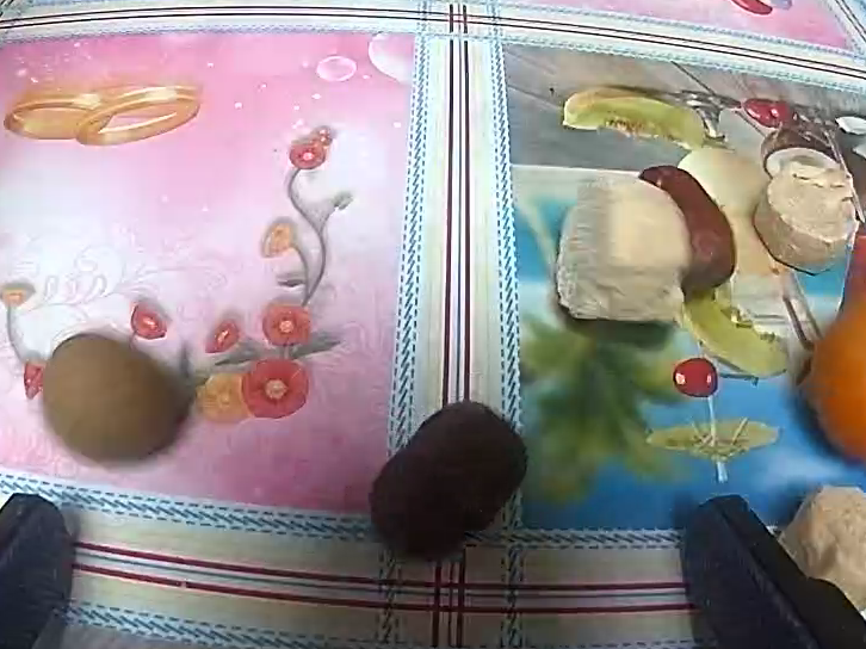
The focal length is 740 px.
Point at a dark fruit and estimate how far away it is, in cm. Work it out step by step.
Location: (447, 475)
Endpoints: (386, 545), (510, 421)
Size in pixels = √((510 − 386)² + (545 − 421)²) = 175 px
Real size ≈ 2.7 cm
Depth = focal length × real size ÷ size in pixels = 740 × 2.7 ÷ 175 = 11.4 cm
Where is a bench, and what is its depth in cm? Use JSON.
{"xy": [197, 220], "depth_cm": 15.1}
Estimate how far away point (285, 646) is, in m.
0.102
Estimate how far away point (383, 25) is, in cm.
19.1
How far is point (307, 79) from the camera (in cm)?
17.7
